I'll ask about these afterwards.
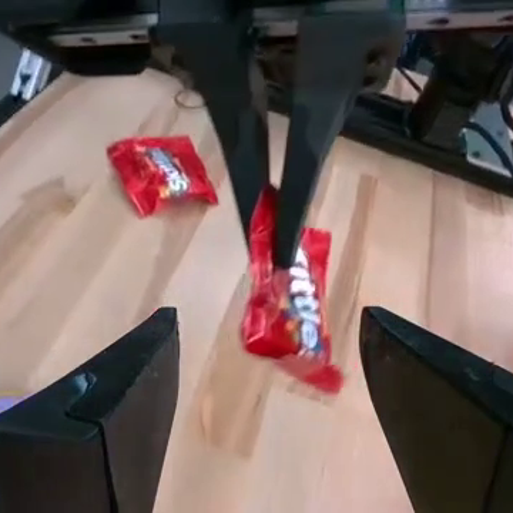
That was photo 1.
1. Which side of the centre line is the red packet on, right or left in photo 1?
left
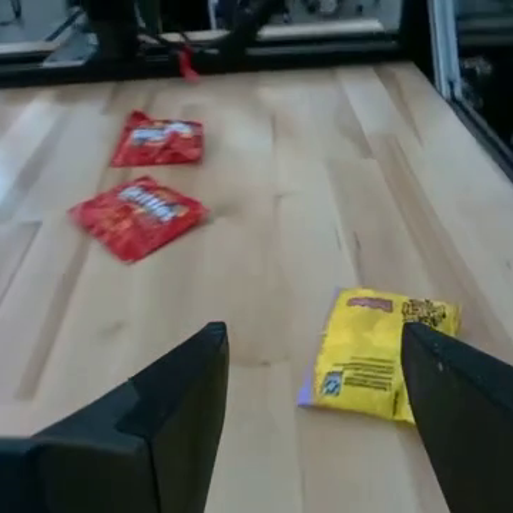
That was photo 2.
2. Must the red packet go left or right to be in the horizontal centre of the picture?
right
